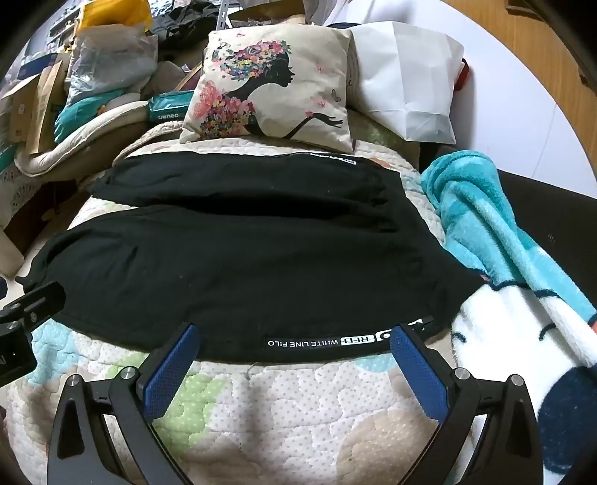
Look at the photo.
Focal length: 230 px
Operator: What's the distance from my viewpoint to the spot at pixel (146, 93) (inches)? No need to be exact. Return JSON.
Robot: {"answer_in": 21}
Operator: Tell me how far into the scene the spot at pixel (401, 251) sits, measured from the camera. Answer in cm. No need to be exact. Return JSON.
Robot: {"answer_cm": 23}
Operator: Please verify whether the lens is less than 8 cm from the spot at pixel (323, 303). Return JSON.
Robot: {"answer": false}
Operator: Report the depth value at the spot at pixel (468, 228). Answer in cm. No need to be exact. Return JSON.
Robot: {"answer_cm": 22}
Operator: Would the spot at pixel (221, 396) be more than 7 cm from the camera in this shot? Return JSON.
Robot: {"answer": true}
